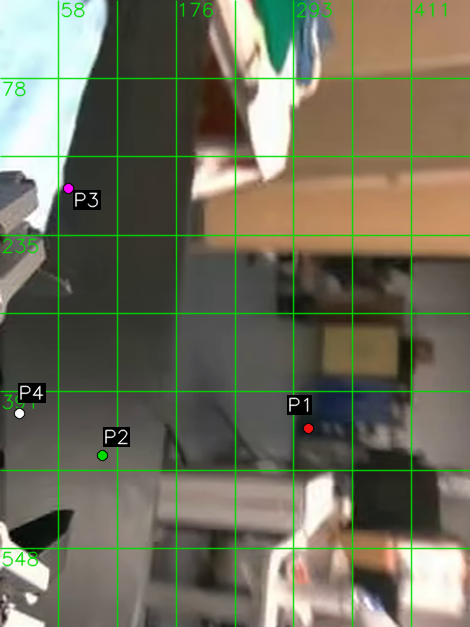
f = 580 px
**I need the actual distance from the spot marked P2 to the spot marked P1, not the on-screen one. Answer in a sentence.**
In the real scene, the spot marked P2 and the spot marked P1 are separated by 249.9 inches, point to point.

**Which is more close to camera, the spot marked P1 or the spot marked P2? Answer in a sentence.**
Comparing the spot marked P1 with the spot marked P2, the nearer to the camera is the spot marked P2.

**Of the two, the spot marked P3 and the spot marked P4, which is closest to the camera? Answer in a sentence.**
Of the spot marked P3 and the spot marked P4, the shallower in depth is the spot marked P4.

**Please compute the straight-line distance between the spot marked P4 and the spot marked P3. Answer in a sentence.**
The 3D distance between the spot marked P4 and the spot marked P3 comes to 7.9 inches.

